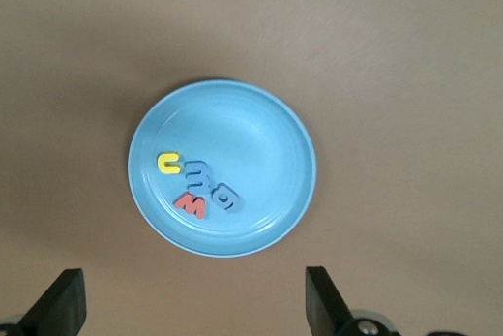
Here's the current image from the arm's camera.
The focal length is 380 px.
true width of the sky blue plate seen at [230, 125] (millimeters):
198
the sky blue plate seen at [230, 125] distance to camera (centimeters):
39.8
